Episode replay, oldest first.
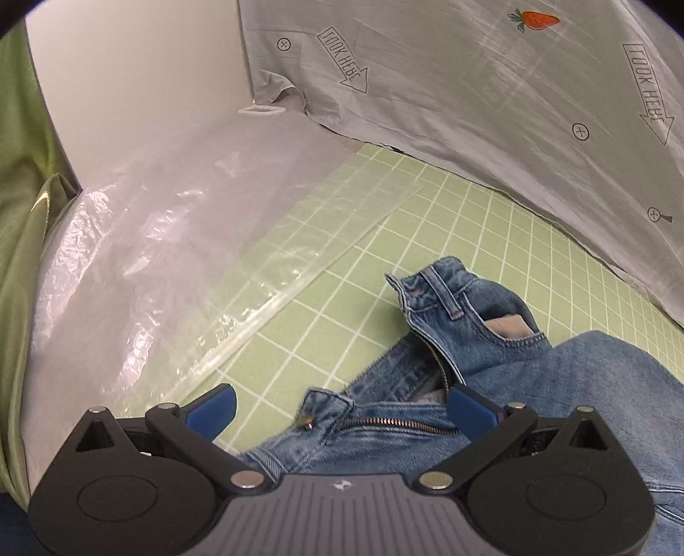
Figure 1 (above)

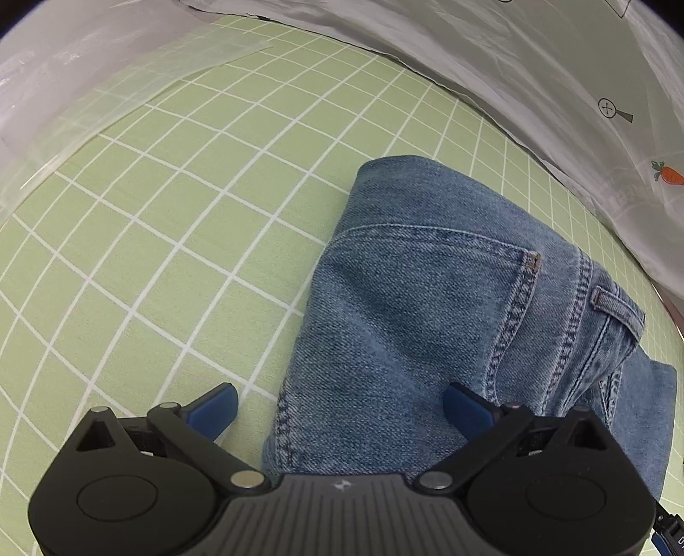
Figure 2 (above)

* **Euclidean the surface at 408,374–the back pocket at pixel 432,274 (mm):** 45
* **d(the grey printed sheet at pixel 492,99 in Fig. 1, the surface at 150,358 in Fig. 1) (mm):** 542
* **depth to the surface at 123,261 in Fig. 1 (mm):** 297
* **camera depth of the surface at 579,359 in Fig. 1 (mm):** 226
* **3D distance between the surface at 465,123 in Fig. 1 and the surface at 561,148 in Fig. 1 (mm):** 159
